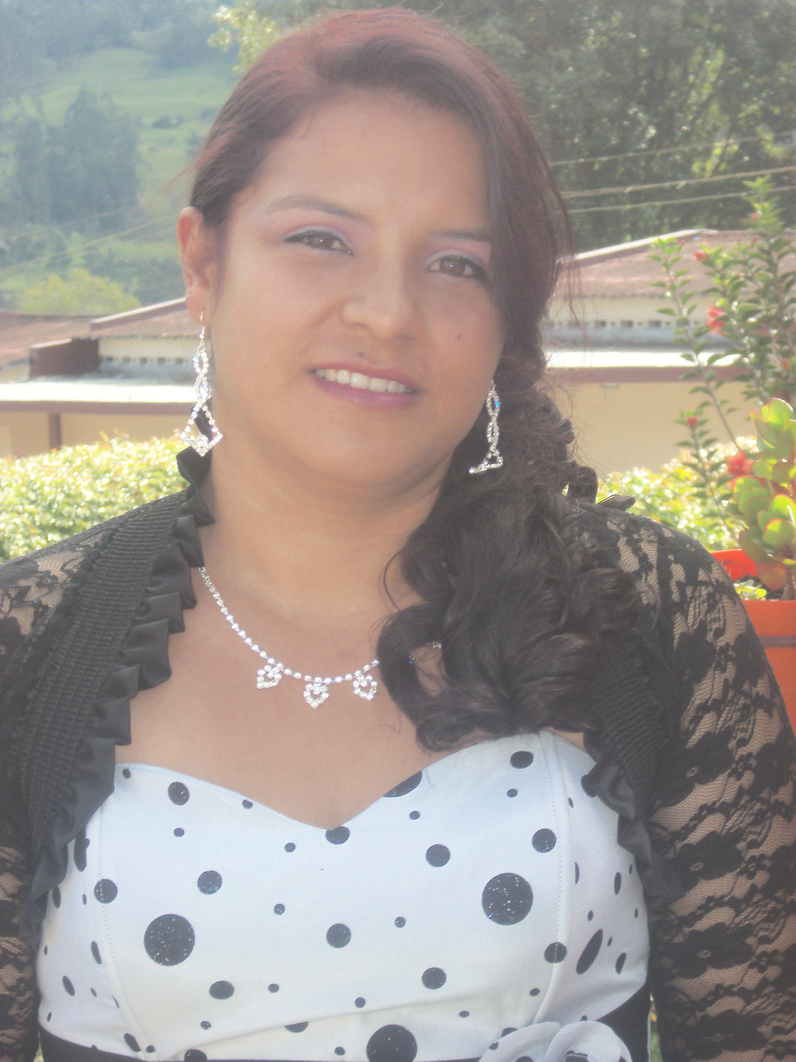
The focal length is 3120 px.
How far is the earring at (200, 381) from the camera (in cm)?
149.0
